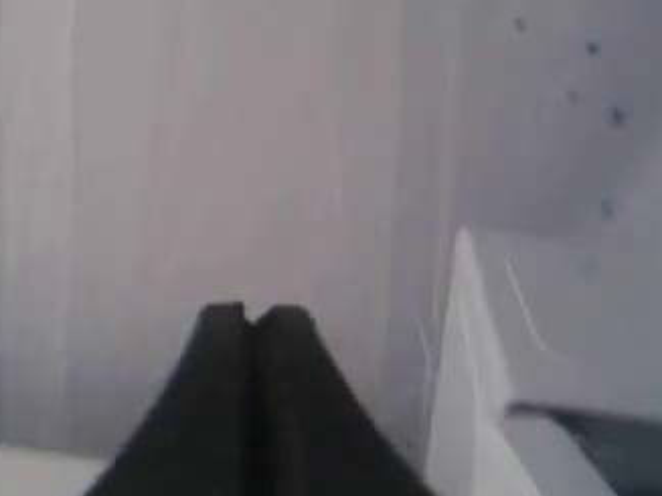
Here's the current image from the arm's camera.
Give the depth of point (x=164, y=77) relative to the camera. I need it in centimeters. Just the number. 70.7
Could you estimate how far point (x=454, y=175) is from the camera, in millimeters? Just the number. 716
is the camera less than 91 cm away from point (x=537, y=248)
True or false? true
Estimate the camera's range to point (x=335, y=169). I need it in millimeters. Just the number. 723
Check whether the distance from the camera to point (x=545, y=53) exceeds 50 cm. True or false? true
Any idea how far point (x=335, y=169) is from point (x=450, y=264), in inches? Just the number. 4.2
